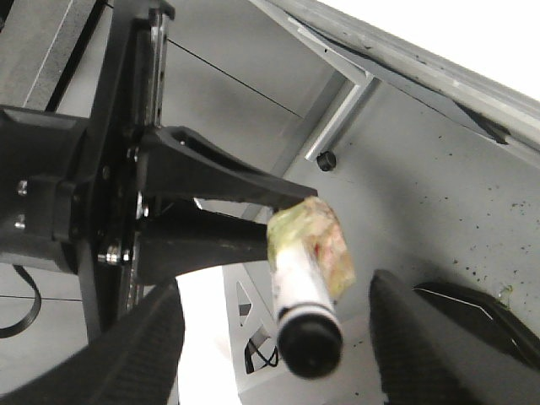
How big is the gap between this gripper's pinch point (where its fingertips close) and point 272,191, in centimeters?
5.4

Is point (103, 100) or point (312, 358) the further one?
point (103, 100)

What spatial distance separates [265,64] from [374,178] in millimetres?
444

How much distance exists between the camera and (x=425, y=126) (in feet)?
3.69

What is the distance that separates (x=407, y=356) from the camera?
0.09m

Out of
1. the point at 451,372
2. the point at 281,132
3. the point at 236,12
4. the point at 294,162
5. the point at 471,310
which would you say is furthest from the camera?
the point at 294,162

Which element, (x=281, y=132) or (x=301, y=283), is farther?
(x=281, y=132)

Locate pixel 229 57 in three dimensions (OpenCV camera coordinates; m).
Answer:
(-0.111, -0.341, 1.040)

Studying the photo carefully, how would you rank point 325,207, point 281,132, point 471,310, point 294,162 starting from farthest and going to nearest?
point 294,162 → point 281,132 → point 471,310 → point 325,207

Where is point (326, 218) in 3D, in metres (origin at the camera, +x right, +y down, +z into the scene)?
(0.018, 0.008, 0.139)

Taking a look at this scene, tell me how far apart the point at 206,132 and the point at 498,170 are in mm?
741

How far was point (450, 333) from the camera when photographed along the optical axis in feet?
0.26

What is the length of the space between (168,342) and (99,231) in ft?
0.26

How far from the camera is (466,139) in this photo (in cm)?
104.2

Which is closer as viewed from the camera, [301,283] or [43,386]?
[43,386]

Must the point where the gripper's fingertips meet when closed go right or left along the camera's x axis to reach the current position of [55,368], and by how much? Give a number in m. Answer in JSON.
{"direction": "left", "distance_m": 0.039}

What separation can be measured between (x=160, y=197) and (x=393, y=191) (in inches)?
41.14

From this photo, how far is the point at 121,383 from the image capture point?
2.91 inches

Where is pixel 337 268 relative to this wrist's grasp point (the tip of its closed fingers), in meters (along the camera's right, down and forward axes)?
(0.021, -0.007, 0.022)

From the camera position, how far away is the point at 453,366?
0.07 meters

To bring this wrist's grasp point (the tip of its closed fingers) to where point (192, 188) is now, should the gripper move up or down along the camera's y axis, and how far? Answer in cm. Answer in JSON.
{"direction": "up", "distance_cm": 3.4}

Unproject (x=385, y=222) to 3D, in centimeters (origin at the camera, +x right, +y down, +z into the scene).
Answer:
(30.9, 7.9, 114.3)

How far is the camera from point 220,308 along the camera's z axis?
495 millimetres

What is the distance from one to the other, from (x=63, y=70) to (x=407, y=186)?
0.86 m

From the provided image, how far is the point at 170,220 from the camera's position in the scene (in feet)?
0.57

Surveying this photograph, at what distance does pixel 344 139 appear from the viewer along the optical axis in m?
1.30

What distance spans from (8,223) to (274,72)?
1.03m
